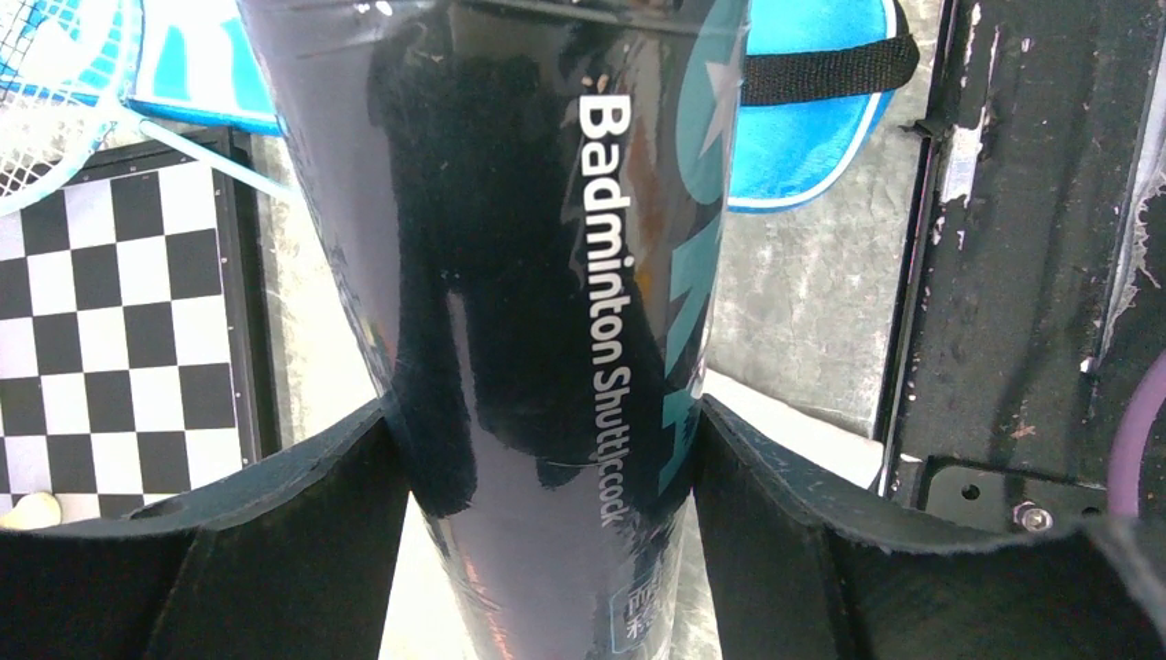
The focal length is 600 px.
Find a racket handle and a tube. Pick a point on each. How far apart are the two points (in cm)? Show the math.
Racket handle: pixel (160, 134), depth ≈ 30.8 cm
Tube: pixel (508, 127), depth ≈ 6.8 cm
Offset in the image plane ≈ 22.7 cm
Depth offset = 30.8 - 6.8 = 24.0 cm
Total distance = sqrt(offset in the image plane^2 + depth offset^2) = sqrt(22.7^2 + 24.0^2) = 33.0 cm
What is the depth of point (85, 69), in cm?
33.4
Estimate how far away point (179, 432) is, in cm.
32.4
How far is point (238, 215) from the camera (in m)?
0.309
